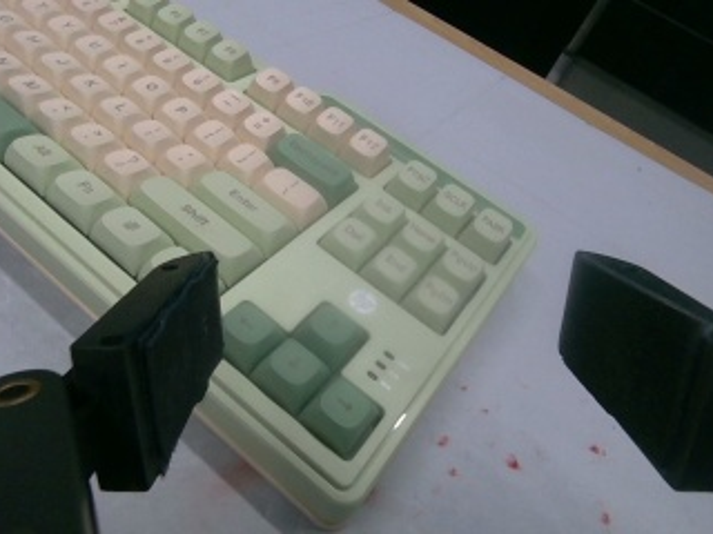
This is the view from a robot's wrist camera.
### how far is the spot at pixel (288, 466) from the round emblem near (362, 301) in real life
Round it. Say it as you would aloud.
Six centimetres

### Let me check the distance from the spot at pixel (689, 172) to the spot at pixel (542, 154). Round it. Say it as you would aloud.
Twenty centimetres

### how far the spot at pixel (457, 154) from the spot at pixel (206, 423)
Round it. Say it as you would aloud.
Twenty-three centimetres

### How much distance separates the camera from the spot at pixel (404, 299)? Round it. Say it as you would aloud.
Eighteen centimetres

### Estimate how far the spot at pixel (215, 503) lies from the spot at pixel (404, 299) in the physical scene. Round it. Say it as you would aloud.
Nine centimetres

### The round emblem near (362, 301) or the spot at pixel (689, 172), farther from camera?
The spot at pixel (689, 172)

